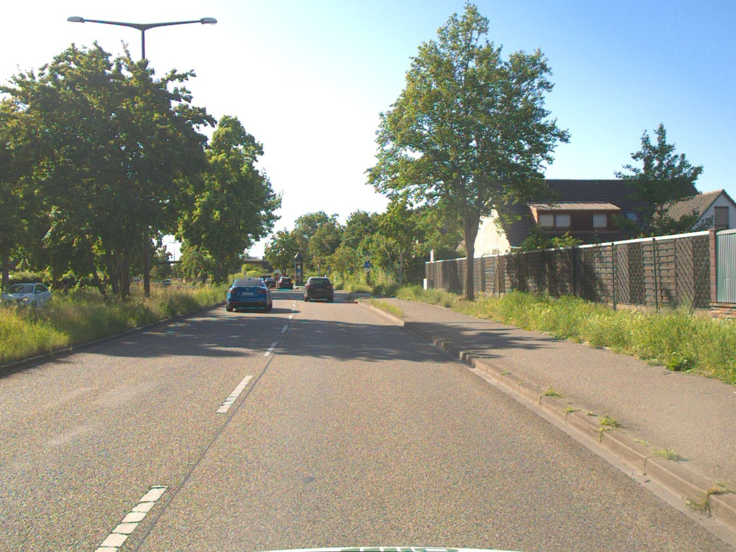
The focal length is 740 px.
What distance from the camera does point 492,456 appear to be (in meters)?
6.47

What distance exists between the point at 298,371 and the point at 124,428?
476 cm

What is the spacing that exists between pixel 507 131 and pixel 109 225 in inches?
684

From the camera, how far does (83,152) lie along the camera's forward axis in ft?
70.2

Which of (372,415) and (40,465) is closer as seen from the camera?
(40,465)

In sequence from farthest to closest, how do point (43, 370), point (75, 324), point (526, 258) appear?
point (526, 258), point (75, 324), point (43, 370)

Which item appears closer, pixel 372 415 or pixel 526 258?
pixel 372 415

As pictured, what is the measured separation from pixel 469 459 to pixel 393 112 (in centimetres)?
2728

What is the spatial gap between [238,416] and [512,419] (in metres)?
2.99

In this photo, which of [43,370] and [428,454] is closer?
[428,454]

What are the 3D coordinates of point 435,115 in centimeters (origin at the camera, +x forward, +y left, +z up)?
(3318, -304, 684)

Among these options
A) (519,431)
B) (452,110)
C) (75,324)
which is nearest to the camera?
(519,431)

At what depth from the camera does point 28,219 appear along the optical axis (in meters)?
54.2

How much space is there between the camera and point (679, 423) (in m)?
7.14

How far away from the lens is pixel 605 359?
12.1 meters

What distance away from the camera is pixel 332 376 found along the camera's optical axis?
11442 mm

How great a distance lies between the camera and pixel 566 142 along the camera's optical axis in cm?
3357

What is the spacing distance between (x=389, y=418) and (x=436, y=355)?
686 centimetres

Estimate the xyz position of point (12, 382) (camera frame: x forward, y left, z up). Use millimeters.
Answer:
(10780, 5183, -1481)

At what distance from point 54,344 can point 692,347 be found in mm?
10966

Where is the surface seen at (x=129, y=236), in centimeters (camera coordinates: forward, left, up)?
(2476, 796, 127)

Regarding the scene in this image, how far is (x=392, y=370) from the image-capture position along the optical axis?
12259mm

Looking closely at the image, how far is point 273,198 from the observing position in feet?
233
